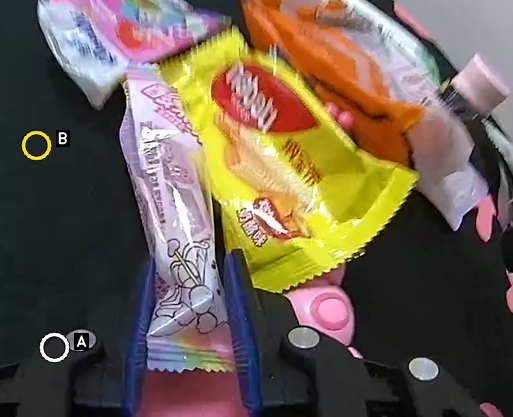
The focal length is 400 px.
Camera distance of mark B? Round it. 0.14 metres
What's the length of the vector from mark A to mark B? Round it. 0.10 metres
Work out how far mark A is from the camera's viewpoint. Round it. 0.07 metres
